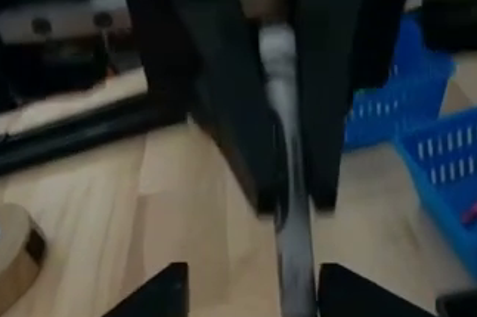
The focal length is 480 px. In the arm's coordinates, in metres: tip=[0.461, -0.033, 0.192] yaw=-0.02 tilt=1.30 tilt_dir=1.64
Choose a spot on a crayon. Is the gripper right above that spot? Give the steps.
Crayon: pixel (288, 216)
Spot straight below the gripper: below the picture
Error right in the picture ~ 0.011 m
Error up in the picture ~ 0.002 m
Picture right, in the arm's axes = (cos(yaw), sin(yaw)) = (cos(-0.02), sin(-0.02)) = (1.000, -0.020)
Picture up, in the arm's axes = (-sin(yaw), cos(yaw)) = (0.020, 1.000)
Move = error right * picture right + error up * picture up = 0.011 * (1.000, -0.020) + 0.002 * (0.020, 1.000) = (0.011, 0.002) m
Target = tip + move = (0.461, -0.033) + (0.011, 0.002) = (0.472, -0.031) m
Distance to move = sqrt(0.011**2 + 0.002**2) = 0.011 m
Lined up (within 0.02 m)? 0.011 < 0.02, so yes
